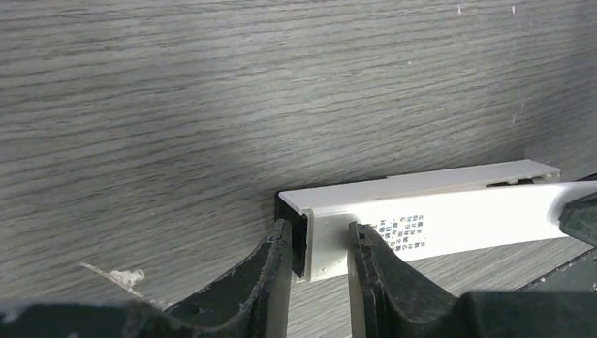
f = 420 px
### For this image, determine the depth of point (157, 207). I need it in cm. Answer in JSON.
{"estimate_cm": 14.3}

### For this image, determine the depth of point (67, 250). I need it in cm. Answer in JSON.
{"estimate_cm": 13.5}

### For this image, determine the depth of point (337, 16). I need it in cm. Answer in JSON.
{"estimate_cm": 15.1}

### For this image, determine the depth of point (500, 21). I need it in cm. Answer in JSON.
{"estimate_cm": 18.6}

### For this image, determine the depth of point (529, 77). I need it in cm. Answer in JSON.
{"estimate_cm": 20.6}

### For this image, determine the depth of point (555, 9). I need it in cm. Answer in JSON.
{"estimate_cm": 20.0}

